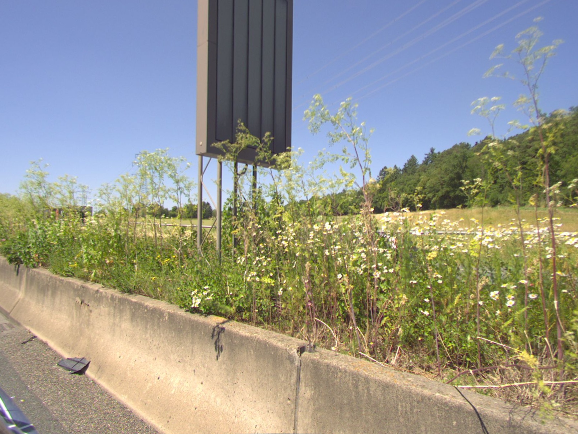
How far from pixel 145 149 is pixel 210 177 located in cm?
236

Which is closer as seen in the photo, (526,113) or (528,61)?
(528,61)

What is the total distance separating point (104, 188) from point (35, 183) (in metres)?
2.81

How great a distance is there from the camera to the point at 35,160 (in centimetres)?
651

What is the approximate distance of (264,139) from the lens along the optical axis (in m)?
3.71

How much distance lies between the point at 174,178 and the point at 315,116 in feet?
7.69

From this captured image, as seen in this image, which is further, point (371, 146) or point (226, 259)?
point (226, 259)

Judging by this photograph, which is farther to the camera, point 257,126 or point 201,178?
point 201,178

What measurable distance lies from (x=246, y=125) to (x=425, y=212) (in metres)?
2.06

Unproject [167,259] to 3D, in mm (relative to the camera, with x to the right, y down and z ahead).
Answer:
(-1517, 515, 4473)

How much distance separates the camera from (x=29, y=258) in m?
5.77

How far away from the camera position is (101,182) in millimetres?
4384

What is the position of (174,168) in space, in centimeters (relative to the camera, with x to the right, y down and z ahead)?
(-147, -61, 459)

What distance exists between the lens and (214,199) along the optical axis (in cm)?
370

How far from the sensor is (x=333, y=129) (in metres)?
3.11

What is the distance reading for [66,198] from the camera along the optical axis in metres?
6.31

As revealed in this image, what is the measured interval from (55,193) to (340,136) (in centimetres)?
584

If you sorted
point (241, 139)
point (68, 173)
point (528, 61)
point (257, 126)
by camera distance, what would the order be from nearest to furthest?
point (528, 61), point (241, 139), point (257, 126), point (68, 173)

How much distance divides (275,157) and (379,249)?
4.28 ft

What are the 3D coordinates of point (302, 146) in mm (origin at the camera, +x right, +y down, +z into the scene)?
(112, -578, 3042)

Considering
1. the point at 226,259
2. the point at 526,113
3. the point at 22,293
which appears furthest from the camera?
the point at 22,293

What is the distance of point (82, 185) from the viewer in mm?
6518

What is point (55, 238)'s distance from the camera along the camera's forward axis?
18.8ft
